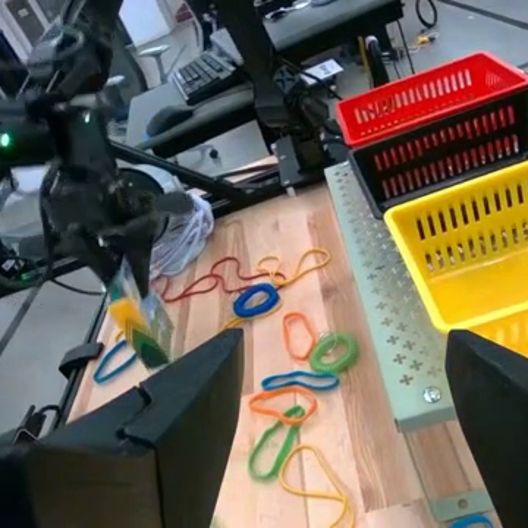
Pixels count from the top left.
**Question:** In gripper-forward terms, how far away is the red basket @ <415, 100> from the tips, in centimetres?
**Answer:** Around 40.5 centimetres forward.

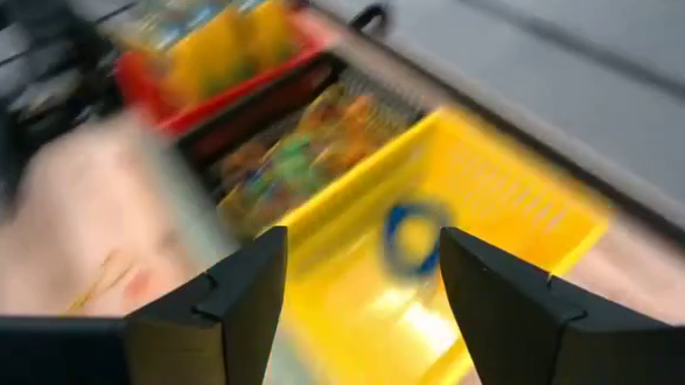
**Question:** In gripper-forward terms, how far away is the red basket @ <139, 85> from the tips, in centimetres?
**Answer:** Around 22.0 centimetres forward.

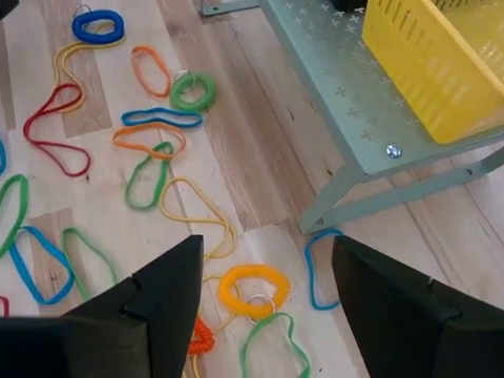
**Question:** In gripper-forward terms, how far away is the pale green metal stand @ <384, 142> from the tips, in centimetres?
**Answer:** Around 9.3 centimetres forward.

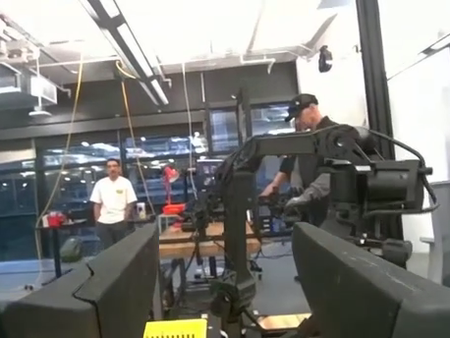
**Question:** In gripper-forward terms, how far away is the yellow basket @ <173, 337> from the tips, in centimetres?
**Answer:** Around 23.9 centimetres forward.

